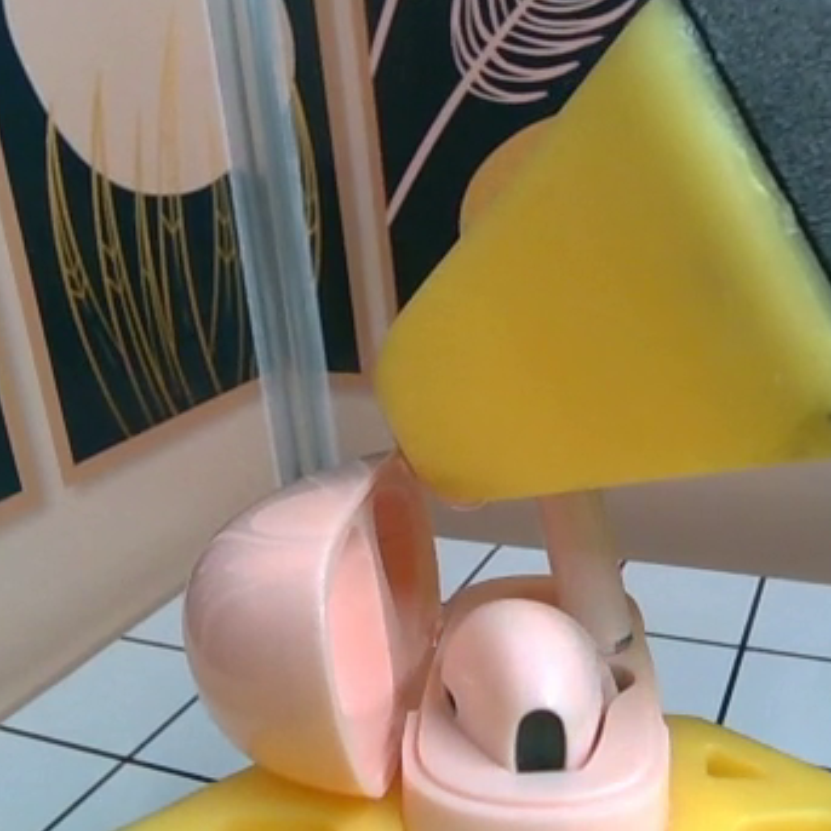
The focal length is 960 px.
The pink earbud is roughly 13 mm across.
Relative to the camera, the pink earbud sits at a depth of 69 mm.
